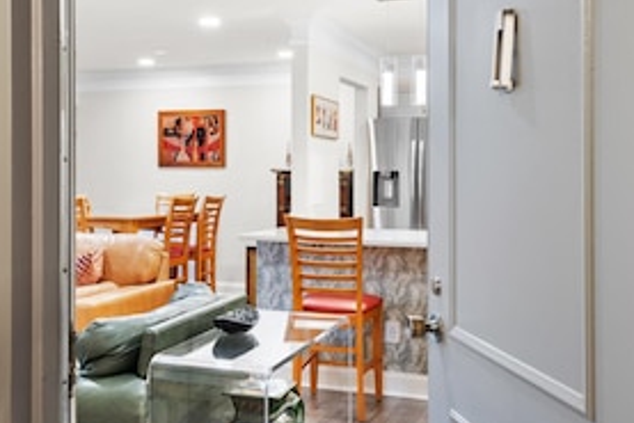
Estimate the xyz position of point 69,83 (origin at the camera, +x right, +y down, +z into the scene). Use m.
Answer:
(-0.37, -0.19, 1.09)

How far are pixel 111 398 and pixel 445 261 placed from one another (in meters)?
1.20

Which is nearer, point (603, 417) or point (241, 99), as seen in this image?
point (603, 417)

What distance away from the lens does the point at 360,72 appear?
7248 mm

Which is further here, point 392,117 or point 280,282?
point 392,117

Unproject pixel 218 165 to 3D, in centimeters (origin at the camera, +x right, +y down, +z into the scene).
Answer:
(-112, -51, 836)

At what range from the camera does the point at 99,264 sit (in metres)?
4.88

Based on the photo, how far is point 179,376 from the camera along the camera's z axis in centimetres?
233

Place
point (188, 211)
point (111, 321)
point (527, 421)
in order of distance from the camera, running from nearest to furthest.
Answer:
1. point (527, 421)
2. point (111, 321)
3. point (188, 211)

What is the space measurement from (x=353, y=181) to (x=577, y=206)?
6.00m

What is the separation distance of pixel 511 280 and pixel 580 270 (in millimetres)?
225

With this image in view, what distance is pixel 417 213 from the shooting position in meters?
7.63

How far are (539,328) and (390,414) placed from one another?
10.0 ft

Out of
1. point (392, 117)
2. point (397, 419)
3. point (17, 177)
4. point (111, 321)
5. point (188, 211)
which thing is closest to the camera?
point (17, 177)

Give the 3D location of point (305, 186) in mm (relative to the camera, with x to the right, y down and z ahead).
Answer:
(-108, -201, 6048)

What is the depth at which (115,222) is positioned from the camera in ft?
20.1

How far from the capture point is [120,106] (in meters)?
8.63

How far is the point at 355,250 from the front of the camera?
3.98m

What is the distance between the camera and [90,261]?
15.9ft

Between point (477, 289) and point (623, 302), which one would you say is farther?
point (477, 289)

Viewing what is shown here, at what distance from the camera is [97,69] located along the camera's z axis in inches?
329

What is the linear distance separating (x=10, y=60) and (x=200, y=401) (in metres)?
1.63

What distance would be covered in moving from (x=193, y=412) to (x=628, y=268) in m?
1.67
